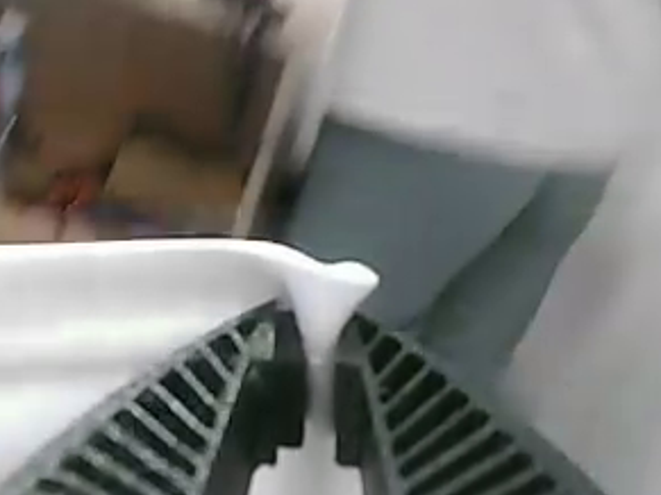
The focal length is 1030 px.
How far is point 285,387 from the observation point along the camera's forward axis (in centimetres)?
12.5

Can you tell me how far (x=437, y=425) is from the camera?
107 mm

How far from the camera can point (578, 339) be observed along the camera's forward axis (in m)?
1.446

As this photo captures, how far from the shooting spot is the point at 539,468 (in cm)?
9.7
